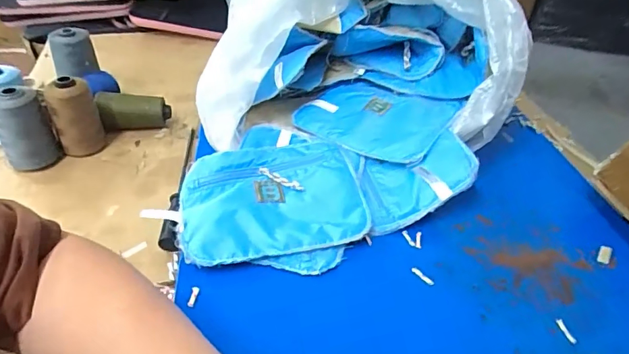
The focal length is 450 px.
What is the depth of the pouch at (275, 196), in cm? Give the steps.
Edges: (179, 239), (368, 208)
Physical span ≈ 23.6 cm
Span in pixels = √((368 − 179)² + (239 − 208)²) = 192 px
Depth = focal length × physical span / span in pixels = 450 × 23.6 / 192 = 55.3 cm
